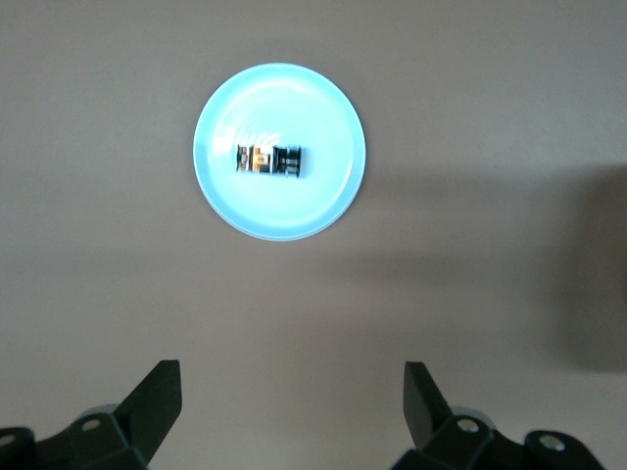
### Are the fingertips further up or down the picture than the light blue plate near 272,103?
down

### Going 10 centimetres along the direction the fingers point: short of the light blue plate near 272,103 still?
yes

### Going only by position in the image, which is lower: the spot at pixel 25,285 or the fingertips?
the fingertips

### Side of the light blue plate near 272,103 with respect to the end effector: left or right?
left

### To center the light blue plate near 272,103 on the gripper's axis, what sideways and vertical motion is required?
left by 3.7 centimetres, up by 18.6 centimetres

